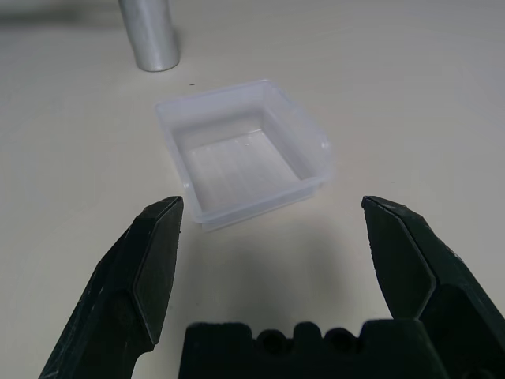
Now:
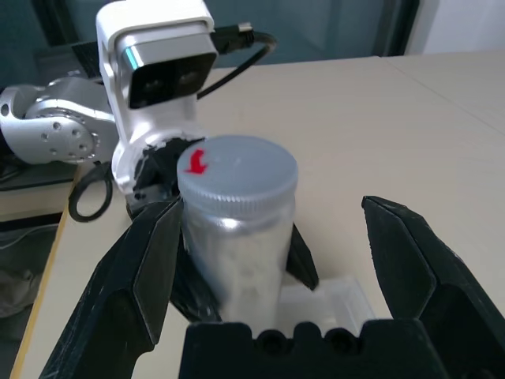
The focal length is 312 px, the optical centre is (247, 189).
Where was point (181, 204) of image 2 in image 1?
on the gripper
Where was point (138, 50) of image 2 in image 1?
out of view
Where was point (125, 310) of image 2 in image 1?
on the gripper
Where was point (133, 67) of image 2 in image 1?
out of view
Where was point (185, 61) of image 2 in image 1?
out of view
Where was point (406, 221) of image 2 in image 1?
on the gripper
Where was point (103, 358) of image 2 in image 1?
on the gripper
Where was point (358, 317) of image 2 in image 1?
[279, 115]
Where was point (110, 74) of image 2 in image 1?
out of view
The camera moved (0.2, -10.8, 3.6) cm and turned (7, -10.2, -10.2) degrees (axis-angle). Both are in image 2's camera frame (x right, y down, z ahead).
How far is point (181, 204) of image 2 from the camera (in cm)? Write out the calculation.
In image 1: it moves with the camera, so can't triangulate
Depth by eye ≈ 12.5 cm
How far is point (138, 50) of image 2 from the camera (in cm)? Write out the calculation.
In image 1: out of view, so can't triangulate
Depth by eye ≈ 13.5 cm
